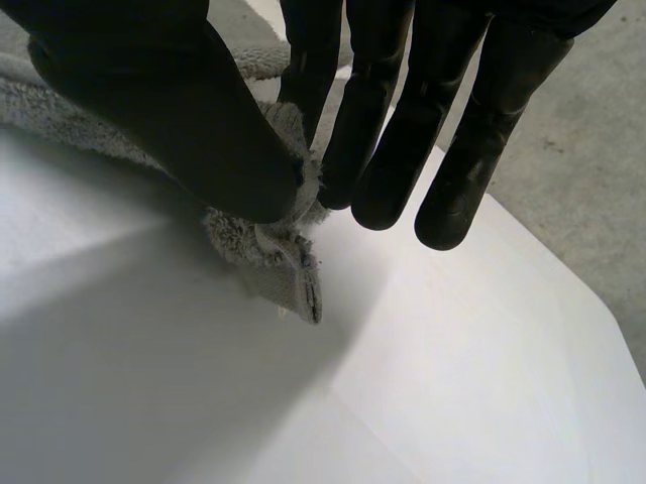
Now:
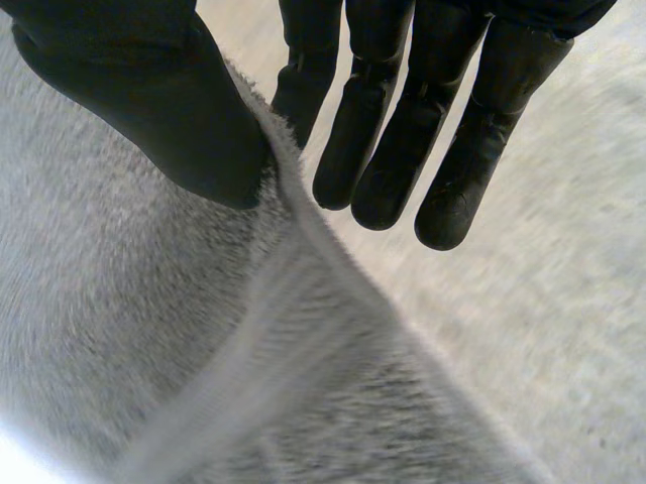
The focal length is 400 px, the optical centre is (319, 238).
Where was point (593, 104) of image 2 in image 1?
out of view
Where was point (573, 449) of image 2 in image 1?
out of view
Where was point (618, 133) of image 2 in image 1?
out of view
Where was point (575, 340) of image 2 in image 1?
out of view
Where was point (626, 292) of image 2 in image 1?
out of view
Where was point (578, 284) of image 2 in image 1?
out of view
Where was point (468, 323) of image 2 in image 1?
[601, 83]
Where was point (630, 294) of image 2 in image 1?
out of view
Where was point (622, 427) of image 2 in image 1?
out of view
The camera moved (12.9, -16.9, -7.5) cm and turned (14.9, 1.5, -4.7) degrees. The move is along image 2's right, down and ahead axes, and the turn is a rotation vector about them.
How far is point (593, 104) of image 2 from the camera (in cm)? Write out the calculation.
Same point in image 1: out of view, so can't triangulate
Depth by eye ≈ 55.6 cm
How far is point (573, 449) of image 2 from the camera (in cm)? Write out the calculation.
Same point in image 1: out of view, so can't triangulate
Depth by eye ≈ 58.3 cm
